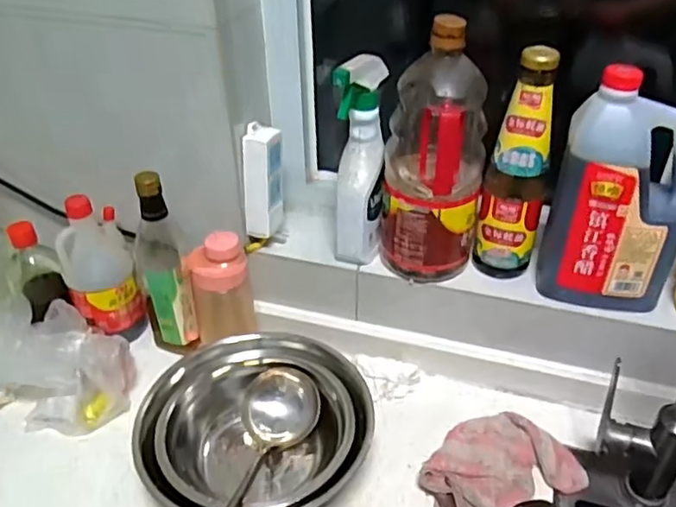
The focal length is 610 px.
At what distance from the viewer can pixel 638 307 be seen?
68.6 centimetres

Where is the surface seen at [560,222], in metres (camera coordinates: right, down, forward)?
(0.242, -0.034, 0.658)

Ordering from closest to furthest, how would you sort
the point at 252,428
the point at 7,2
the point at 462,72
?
1. the point at 462,72
2. the point at 252,428
3. the point at 7,2

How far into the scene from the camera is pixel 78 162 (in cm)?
88.7

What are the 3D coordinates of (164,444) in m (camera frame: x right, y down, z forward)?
(-0.179, 0.197, 0.633)

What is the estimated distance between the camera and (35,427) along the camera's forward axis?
0.719 metres

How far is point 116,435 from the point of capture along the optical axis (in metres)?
0.719

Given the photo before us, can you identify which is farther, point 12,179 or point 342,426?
point 12,179

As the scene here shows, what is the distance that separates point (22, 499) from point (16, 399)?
0.478 ft

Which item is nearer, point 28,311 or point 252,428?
point 252,428

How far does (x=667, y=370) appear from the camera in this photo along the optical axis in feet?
2.257

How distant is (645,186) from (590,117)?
0.288 ft

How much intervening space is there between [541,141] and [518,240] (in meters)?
0.118

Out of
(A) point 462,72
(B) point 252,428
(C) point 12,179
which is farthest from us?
(C) point 12,179

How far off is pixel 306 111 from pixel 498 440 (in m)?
0.463

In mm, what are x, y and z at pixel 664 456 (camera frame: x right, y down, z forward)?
(331, 205, 602)

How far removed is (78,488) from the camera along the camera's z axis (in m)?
0.662

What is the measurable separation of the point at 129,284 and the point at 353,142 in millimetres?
342

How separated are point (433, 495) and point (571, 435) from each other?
0.638 ft

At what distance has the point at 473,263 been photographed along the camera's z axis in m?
0.760

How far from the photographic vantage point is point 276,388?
0.715 meters

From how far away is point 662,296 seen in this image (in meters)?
0.696

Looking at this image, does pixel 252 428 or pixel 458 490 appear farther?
pixel 252 428
